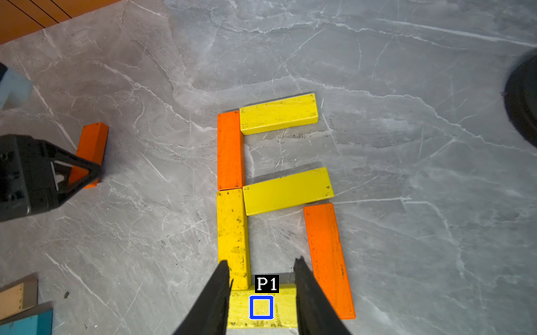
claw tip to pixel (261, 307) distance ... 10.5 centimeters
